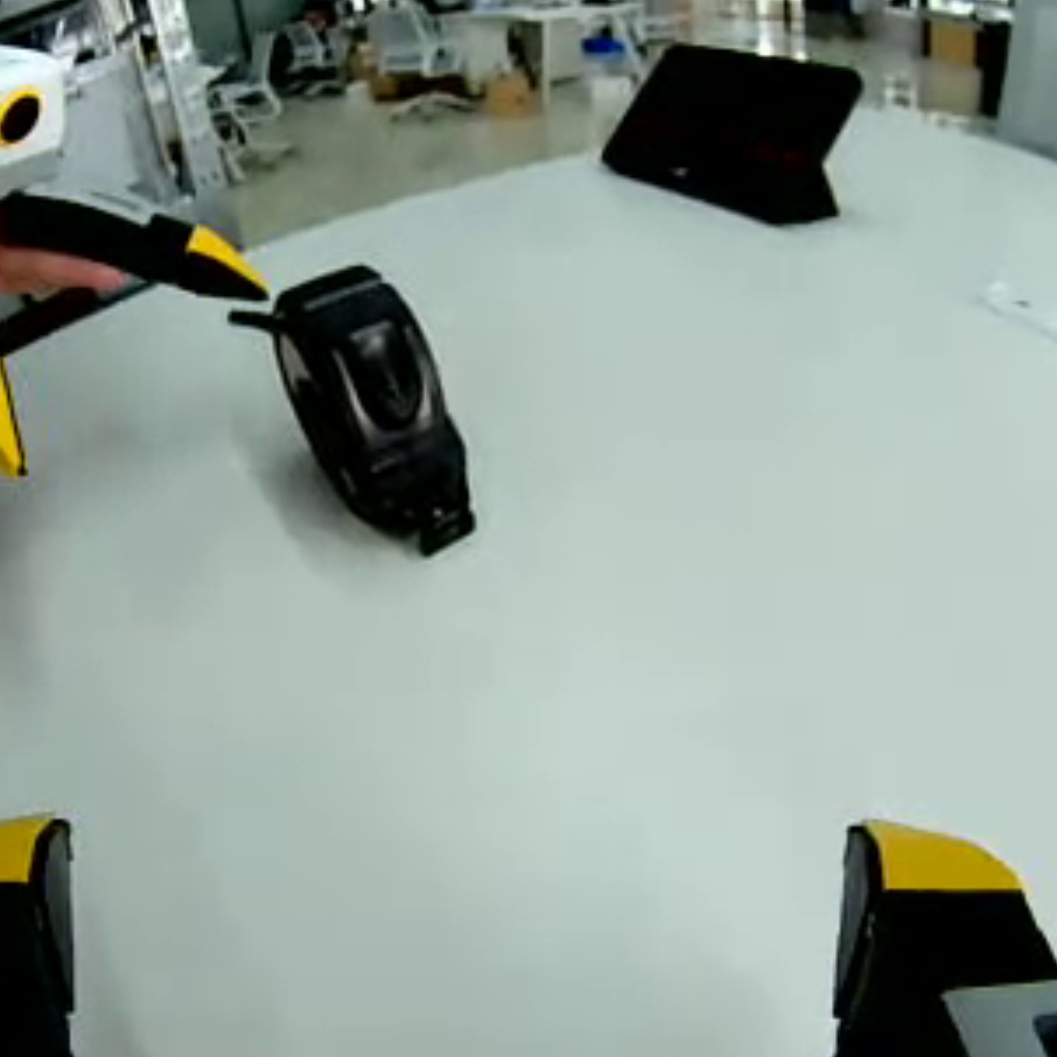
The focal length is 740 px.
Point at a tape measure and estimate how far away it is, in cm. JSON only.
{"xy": [379, 400], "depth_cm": 25.1}
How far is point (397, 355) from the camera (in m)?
0.252
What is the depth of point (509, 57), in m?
4.259
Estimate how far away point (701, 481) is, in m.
0.277
